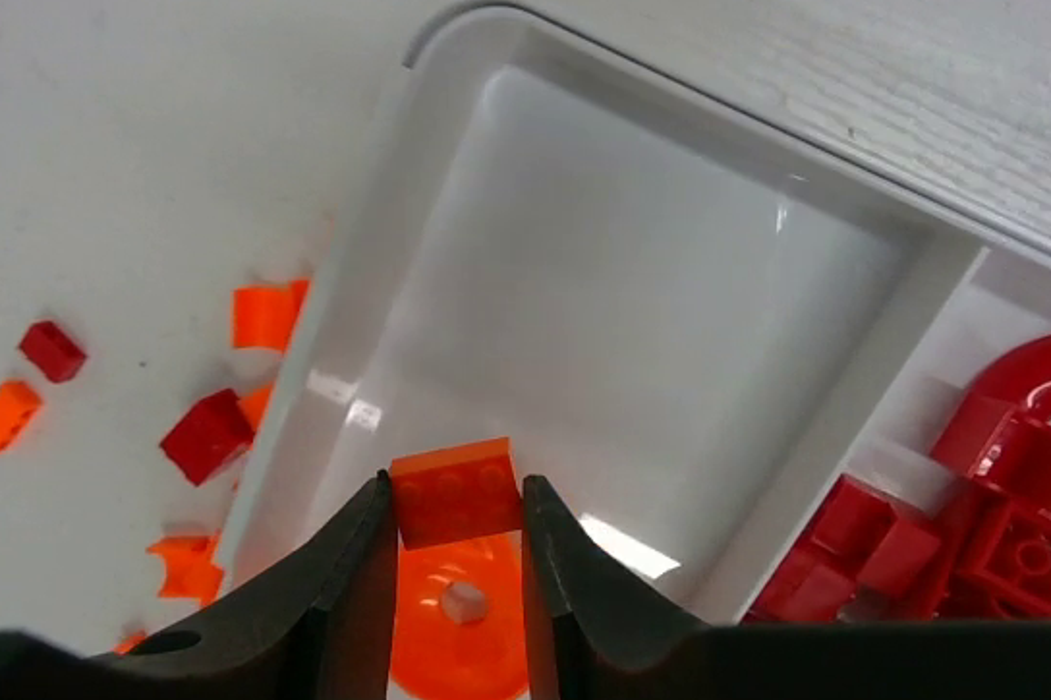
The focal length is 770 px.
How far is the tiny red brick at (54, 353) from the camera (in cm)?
21.7
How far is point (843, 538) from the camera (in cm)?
16.5
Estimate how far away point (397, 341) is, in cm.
19.0
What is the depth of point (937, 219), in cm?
13.3
